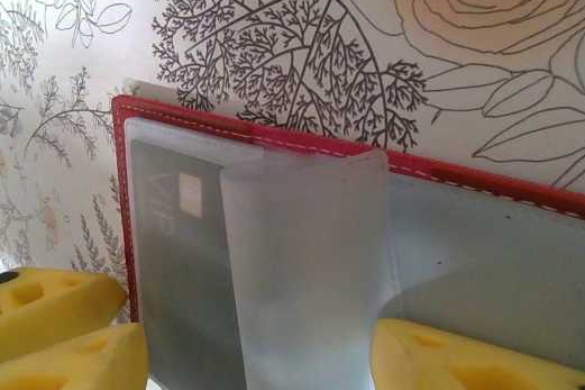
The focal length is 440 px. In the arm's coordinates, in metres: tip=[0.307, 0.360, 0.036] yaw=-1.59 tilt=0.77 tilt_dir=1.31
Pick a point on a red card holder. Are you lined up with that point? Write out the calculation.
Red card holder: pixel (582, 207)
Where the gripper would land if lowered straight down: (260, 341)
Error right in the image ≈ 0.048 m
Error up in the image ≈ 0.035 m
Image right, in the arm's axes = (cos(yaw), sin(yaw)) = (cos(-1.59), sin(-1.59)) = (-0.019, -1.000)
Image up, in the arm's axes = (-sin(yaw), cos(yaw)) = (1.000, -0.019)
Move = error right × image right + error up × image up = 0.048 × (-0.019, -1.000) + 0.035 × (1.000, -0.019) = (0.034, -0.049) m
Goal = tip + move = (0.307, 0.360) + (0.034, -0.049) = (0.341, 0.311) m
Distance to move = √(0.034² + (-0.049)²) = 0.060 m
Lined up (within 0.02 m)? 0.060 ≥ 0.02, so no
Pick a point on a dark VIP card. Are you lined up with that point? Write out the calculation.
Dark VIP card: pixel (185, 291)
Where the gripper would land if lowered straight down: (260, 341)
Error right in the image ≈ -0.039 m
Error up in the image ≈ -0.009 m (measured in the arm's xy plane; from this camera angle, the point appears above the landing spot)
Image right, in the arm's axes = (cos(yaw), sin(yaw)) = (cos(-1.59), sin(-1.59)) = (-0.019, -1.000)
Image up, in the arm's axes = (-sin(yaw), cos(yaw)) = (1.000, -0.019)
Move = error right × image right + error up × image up = -0.039 × (-0.019, -1.000) + (-0.009) × (1.000, -0.019) = (-0.008, 0.039) m
Goal = tip + move = (0.307, 0.360) + (-0.008, 0.039) = (0.299, 0.399) m
Distance to move = √((-0.008)² + 0.039²) = 0.040 m
Lined up (within 0.02 m)? 0.040 ≥ 0.02, so no
